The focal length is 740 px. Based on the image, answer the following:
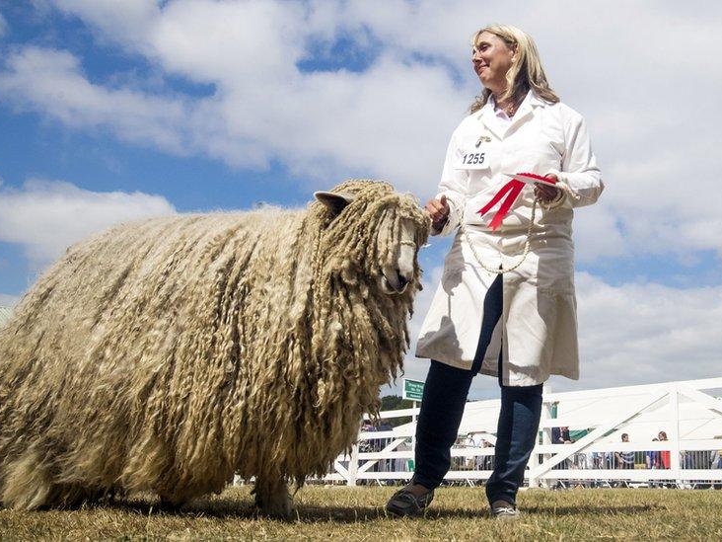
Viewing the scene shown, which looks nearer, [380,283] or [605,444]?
[380,283]

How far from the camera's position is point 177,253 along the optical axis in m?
4.73

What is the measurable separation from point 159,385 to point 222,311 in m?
0.56

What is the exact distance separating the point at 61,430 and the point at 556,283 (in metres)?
3.16

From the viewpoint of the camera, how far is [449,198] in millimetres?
4842

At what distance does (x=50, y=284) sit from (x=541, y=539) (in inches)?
148

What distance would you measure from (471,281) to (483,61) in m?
1.47

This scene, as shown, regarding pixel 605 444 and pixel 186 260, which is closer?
pixel 186 260

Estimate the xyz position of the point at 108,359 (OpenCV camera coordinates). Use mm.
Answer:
(-1509, 532, 4400)

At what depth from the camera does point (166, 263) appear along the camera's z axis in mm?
4667

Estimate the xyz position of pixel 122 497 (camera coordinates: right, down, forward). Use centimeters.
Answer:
(-163, 154, 502)

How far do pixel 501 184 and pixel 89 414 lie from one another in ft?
9.42

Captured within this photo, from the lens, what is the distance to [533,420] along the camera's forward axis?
450 centimetres

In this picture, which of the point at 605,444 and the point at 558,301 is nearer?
the point at 558,301

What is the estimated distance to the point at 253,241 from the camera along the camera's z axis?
4.66 m

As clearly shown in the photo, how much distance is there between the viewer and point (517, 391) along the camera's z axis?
14.9 ft

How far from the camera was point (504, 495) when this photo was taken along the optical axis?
446 cm

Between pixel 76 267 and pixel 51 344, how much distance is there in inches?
25.6

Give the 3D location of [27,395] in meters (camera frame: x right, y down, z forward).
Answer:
(-2.14, 0.80, 4.71)

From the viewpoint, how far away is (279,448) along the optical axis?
412 cm

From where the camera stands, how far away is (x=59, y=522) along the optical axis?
3824 mm
